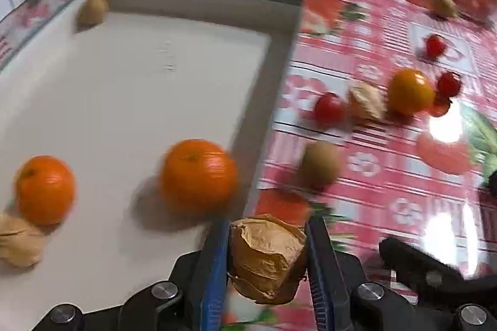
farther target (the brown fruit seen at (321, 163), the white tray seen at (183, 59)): white tray
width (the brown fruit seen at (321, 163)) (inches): 0.9
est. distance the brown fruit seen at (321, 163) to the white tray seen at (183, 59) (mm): 139
